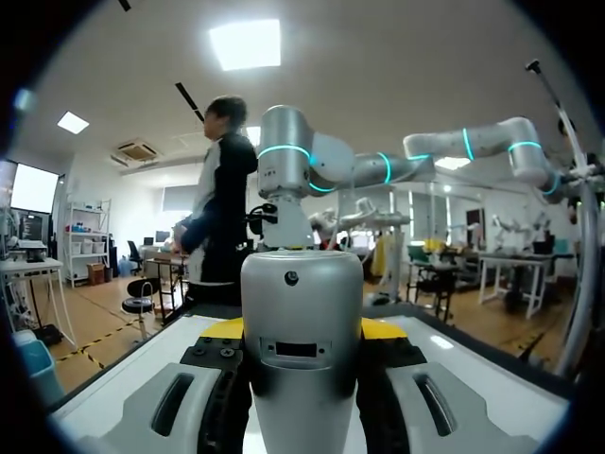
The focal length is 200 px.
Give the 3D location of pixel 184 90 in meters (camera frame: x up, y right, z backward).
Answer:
(1.652, -1.407, -1.524)

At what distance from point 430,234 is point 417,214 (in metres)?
0.556

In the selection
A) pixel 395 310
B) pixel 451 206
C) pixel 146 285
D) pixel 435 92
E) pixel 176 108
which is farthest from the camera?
pixel 451 206

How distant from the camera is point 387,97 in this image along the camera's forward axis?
6.054 feet

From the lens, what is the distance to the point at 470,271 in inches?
132.91

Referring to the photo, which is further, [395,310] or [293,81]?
[293,81]

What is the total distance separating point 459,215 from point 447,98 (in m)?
3.349

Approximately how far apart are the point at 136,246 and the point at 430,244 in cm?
702.0

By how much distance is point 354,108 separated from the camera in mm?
2164

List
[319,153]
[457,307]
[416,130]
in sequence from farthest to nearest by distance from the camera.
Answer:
[416,130], [457,307], [319,153]

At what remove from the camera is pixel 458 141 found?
427 millimetres

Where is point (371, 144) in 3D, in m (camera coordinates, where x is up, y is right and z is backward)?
(1.558, 1.105, -3.106)

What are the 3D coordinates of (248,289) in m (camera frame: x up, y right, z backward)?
(-0.022, -0.024, -0.076)

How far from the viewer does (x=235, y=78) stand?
1.557m

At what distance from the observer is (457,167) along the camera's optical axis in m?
3.360

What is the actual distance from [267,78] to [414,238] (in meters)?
4.175

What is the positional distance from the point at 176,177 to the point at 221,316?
4.961 metres

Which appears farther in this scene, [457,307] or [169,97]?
[457,307]

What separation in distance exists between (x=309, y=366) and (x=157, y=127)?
3492 millimetres

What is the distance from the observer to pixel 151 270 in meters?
3.108

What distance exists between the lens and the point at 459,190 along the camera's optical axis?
378.1 centimetres

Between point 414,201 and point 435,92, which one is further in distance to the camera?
point 414,201

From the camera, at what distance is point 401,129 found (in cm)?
248.3
